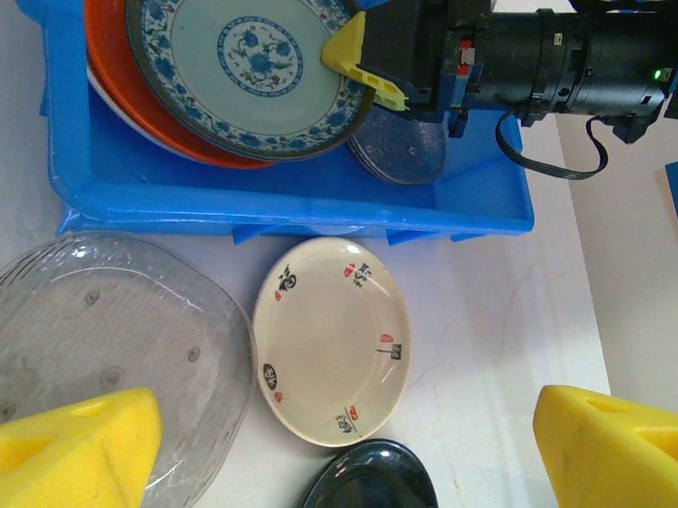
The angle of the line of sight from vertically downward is 42 degrees.
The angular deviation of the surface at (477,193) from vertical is 2 degrees.
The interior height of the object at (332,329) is 1.4 centimetres.
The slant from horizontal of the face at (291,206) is 4 degrees.
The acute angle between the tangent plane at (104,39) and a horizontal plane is 10 degrees.
